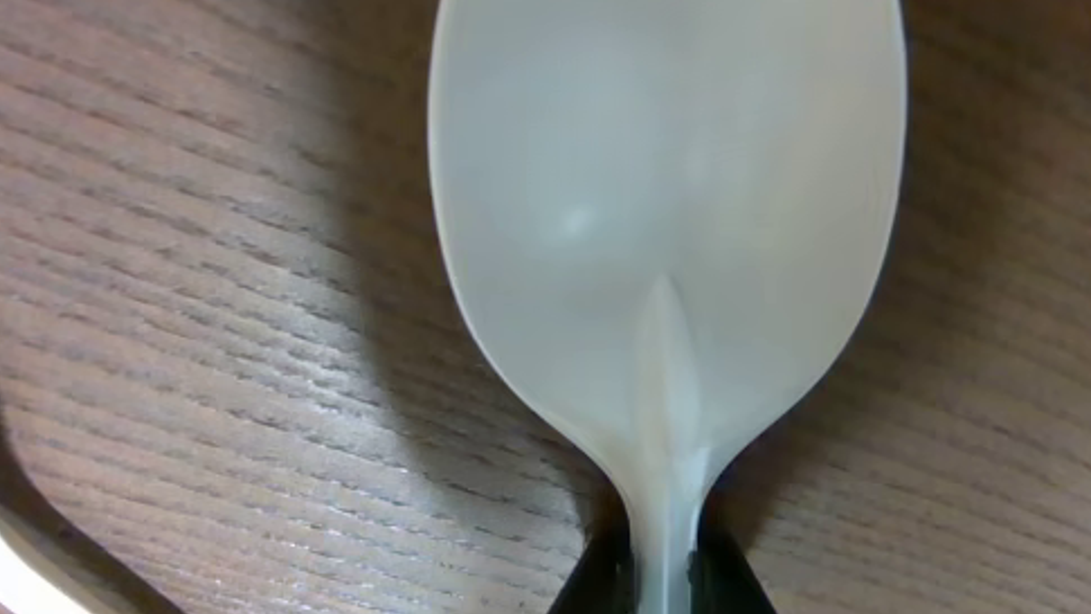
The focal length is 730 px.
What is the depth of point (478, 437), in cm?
8.5
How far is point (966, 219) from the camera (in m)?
0.07
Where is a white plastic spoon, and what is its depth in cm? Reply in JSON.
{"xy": [671, 176], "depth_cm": 6.7}
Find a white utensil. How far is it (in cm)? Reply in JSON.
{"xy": [21, 579], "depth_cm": 9.0}
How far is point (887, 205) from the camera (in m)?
0.07
